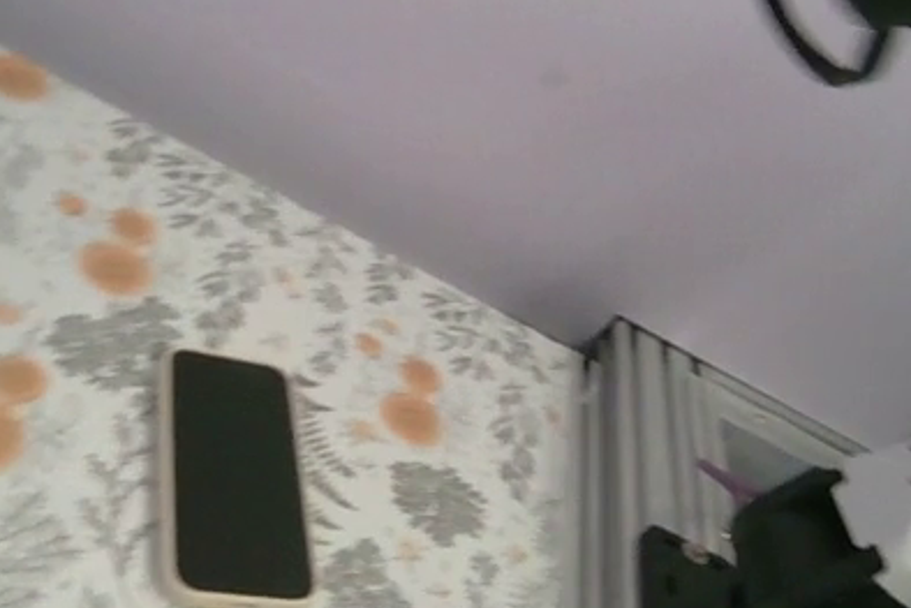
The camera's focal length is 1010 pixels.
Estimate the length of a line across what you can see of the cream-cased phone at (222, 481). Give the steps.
Actual span ~ 7.2 cm
Endpoints: (161, 481), (300, 482)
Apparent span = sqrt((300 - 161)**2 + (482 - 481)**2) = 139 px
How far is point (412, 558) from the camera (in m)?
0.536
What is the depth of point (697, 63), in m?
0.676
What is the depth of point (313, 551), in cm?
50.7
